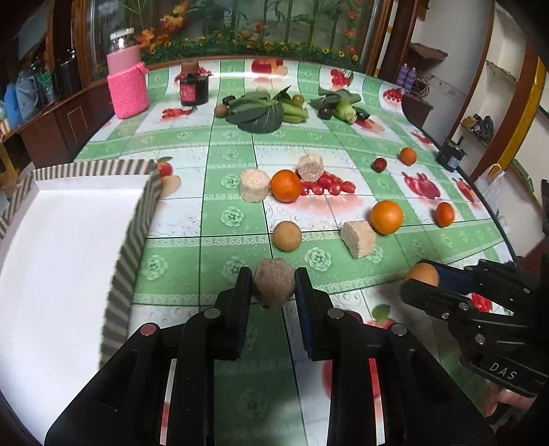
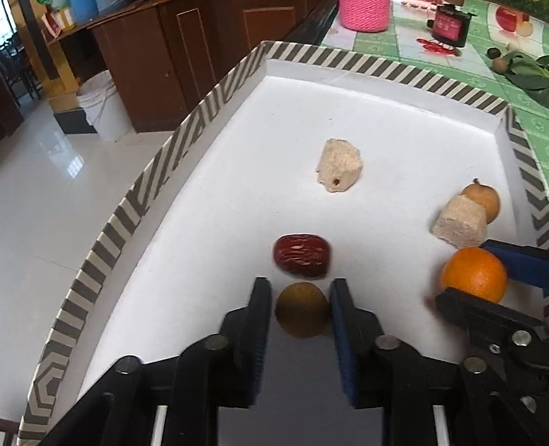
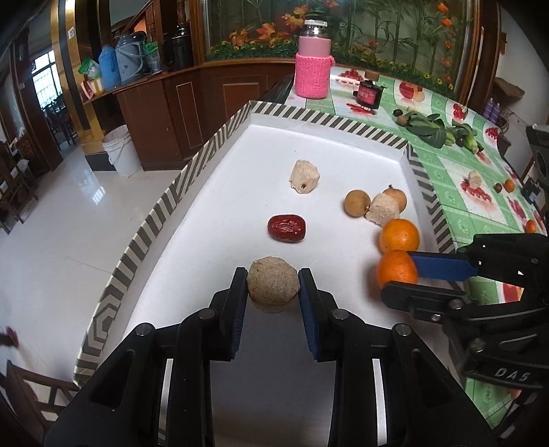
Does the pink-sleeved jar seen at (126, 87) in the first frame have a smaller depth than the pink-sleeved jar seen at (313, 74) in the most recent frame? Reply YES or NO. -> YES.
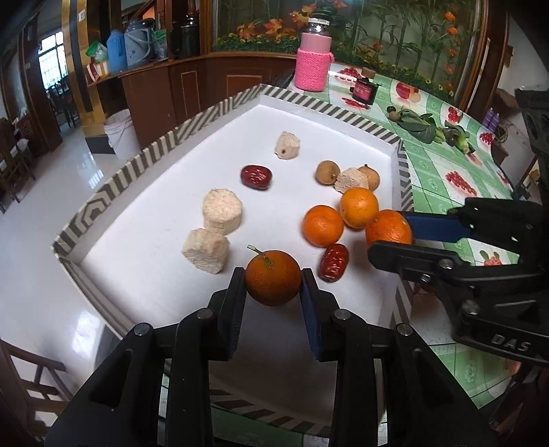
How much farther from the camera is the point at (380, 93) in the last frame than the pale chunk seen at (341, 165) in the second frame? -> 324 mm.
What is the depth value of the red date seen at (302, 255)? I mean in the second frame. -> Roughly 133 mm.
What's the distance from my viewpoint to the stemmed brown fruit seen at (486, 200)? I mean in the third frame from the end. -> Roughly 135 mm.
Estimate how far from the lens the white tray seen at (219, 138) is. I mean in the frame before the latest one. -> Roughly 192 mm.
